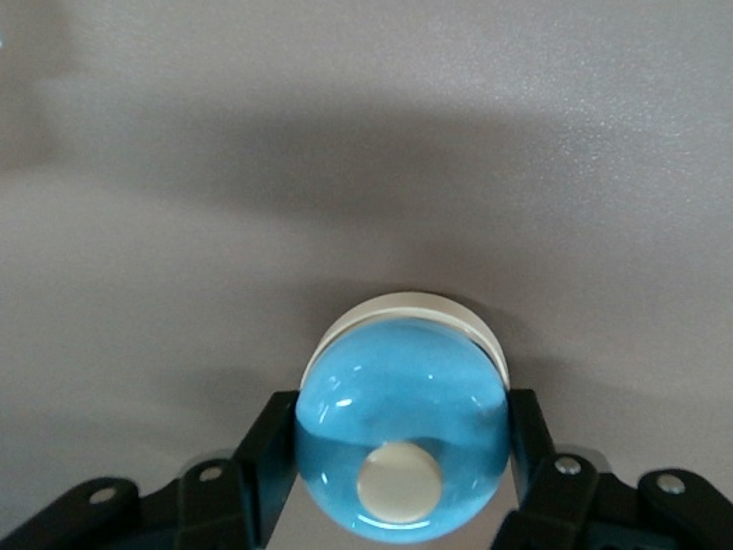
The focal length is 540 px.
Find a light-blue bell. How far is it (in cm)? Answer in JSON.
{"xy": [402, 425], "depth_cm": 12.5}
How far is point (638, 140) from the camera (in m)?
0.153
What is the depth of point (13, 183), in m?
0.165
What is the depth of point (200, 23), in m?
0.155
